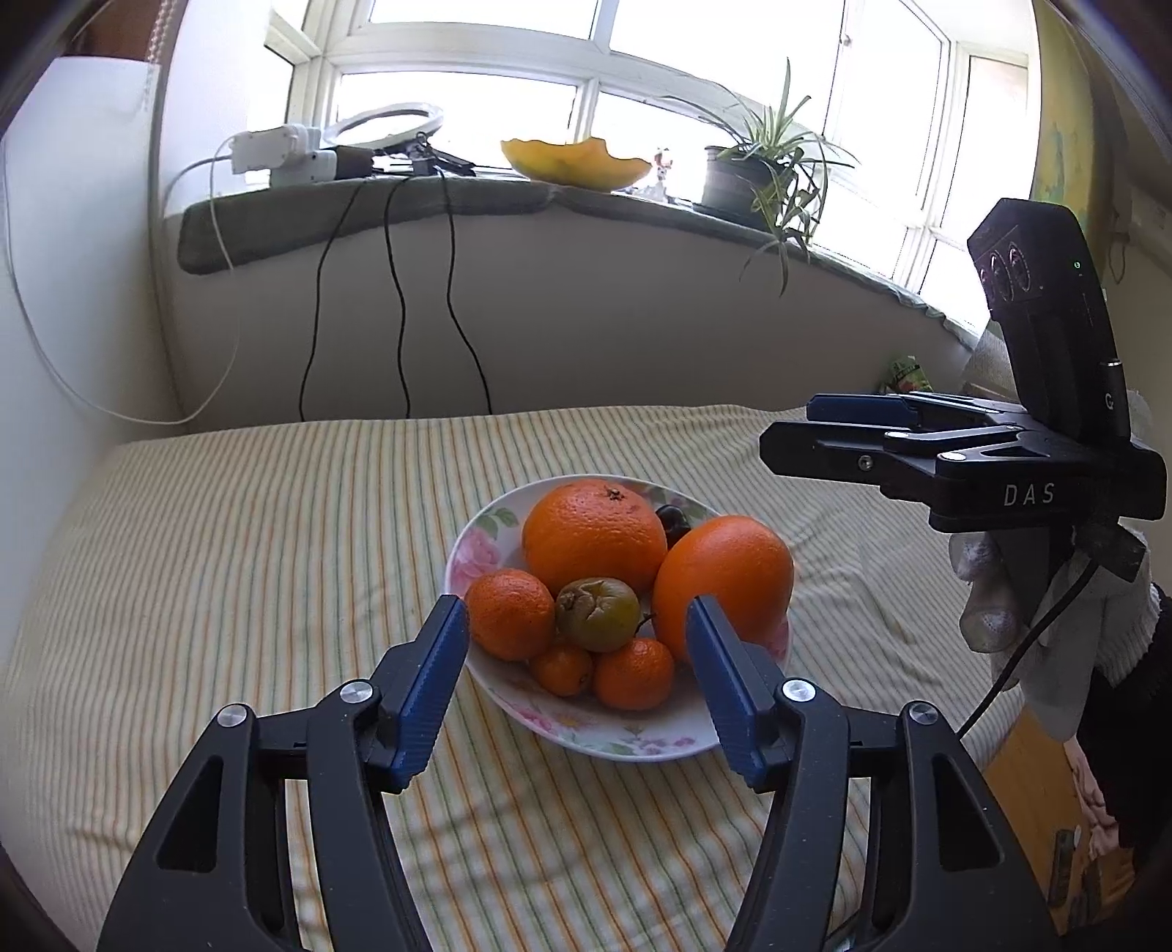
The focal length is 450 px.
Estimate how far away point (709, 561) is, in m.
0.186
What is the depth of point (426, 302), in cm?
43.1
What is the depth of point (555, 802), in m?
0.155
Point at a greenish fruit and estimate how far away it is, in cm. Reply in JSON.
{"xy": [597, 613], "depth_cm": 17.1}
